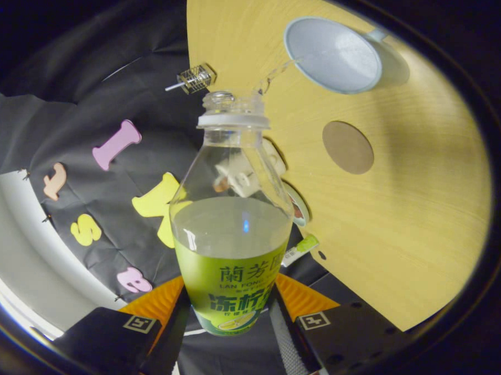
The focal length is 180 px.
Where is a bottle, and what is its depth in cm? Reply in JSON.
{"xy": [230, 204], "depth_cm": 7.1}
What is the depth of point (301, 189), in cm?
59.9
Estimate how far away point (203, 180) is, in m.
0.075
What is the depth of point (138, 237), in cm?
81.6
